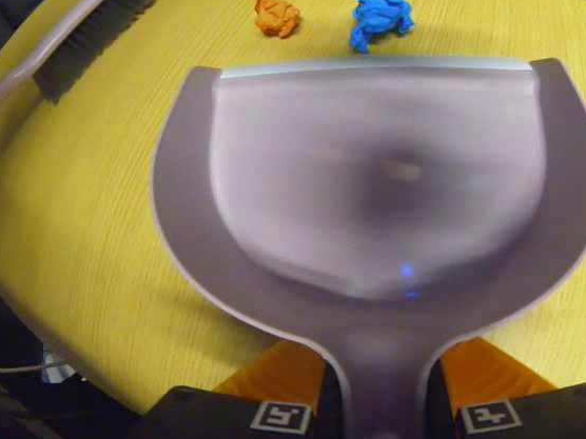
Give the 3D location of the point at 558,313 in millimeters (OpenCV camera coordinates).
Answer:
(121, 58, 120)

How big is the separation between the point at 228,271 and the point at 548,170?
16.1 cm

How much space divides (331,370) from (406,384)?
0.085 ft

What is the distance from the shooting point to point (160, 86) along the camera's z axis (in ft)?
0.686

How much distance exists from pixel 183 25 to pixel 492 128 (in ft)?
0.801

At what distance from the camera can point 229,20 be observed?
209 millimetres

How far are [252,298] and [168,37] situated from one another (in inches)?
9.05

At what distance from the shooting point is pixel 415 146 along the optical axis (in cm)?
15.0

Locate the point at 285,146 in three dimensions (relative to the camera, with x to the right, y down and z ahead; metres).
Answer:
(-0.005, -0.042, 0.170)

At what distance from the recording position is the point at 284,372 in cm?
10.8

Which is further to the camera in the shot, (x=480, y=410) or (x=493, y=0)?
(x=493, y=0)

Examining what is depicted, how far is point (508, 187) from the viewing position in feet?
0.442

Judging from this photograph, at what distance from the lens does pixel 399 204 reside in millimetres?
151

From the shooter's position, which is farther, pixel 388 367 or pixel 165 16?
pixel 165 16

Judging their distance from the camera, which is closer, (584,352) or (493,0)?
(584,352)

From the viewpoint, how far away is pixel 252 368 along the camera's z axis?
110mm

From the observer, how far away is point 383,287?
14.8 cm

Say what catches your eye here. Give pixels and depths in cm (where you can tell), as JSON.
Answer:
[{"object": "broom", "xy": [43, 62]}, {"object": "orange scrap", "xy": [276, 15], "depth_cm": 17.8}, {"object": "blue scrap", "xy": [379, 15], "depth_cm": 14.9}, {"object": "grey dustpan", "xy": [381, 176], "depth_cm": 15.5}]
